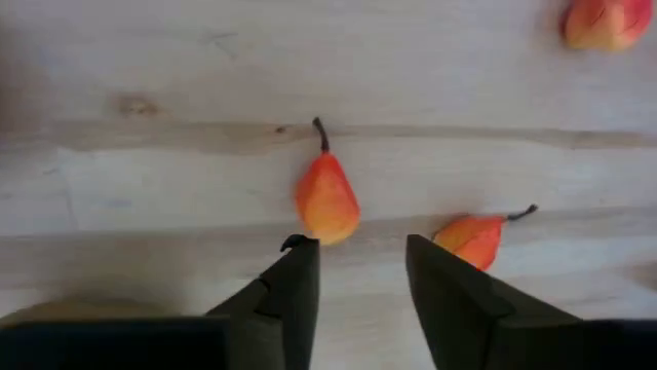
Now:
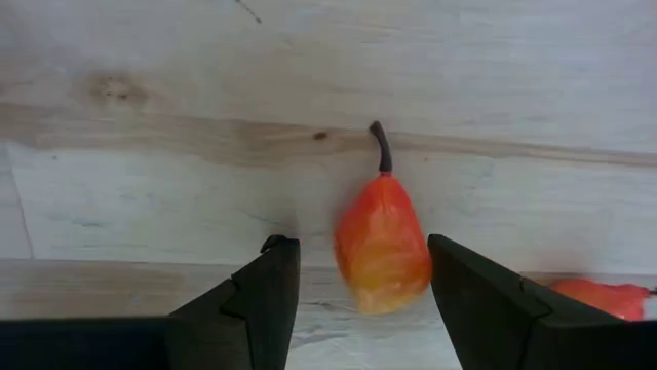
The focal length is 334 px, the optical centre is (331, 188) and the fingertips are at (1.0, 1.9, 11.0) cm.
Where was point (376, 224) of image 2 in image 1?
[320, 183]
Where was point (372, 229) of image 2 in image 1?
[318, 186]
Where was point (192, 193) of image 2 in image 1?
[194, 177]
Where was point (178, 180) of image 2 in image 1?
[183, 168]
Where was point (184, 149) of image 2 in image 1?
[187, 146]
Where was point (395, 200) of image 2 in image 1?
[333, 170]
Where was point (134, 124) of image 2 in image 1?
[151, 130]
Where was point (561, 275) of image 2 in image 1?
[454, 215]
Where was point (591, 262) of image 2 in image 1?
[474, 204]
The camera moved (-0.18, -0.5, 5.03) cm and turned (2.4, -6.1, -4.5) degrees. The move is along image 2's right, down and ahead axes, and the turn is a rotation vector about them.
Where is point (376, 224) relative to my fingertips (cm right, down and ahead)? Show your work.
Same point in image 1: (320, 183)
Lens distortion: small
Without the rotation = (320, 183) rotated by (-2.4, 6.1, 4.5) degrees = (355, 198)
Shift in y = 198 - 224 = -26 px
Pixels from centre = 198 - 188 = 10 px
Depth = (focal length * move down - pixels from centre * move ahead) / shift = (334 * (-0.5) - 10 * 5.03) / (-26) = (-167 - 50.3) / (-26) = -217.3 / (-26) = 8.4 cm
Right of the camera = (x - centre x) * depth / focal length = (376 - 331) * 8.4 / 334 = 1.1 cm
Down from the camera = (y - centre y) * depth / focal length = (224 - 188) * 8.4 / 334 = 0.9 cm
Offset = (right, down, depth) - fingertips = (1.1, 0.9, 8.4) - (1.0, 1.9, 11.0) = (0.1, -1.0, -2.6) cm
Between the fingers? no
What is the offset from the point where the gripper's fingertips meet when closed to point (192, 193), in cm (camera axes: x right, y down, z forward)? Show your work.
Same point in image 1: (194, 177)
Lens distortion: small
Without the rotation = (194, 177) rotated by (-2.4, 6.1, 4.5) degrees = (235, 182)
Shift in x = 235 - 192 = 43 px
Pixels from centre = 235 - 331 = -96 px
Depth = (focal length * move right - pixels from centre * move ahead) / shift = (334 * (-0.18) - (-96) * 5.03) / 43 = (-60.12 - (-482.88)) / 43 = 422.76 / 43 = 9.8 cm
Right of the camera = (x - centre x) * depth / focal length = (192 - 331) * 9.8 / 334 = -4.1 cm
Down from the camera = (y - centre y) * depth / focal length = (193 - 188) * 9.8 / 334 = 0.1 cm
Offset = (right, down, depth) - fingertips = (-4.1, 0.1, 9.8) - (1.0, 1.9, 11.0) = (-5.1, -1.8, -1.2) cm
Between the fingers? no
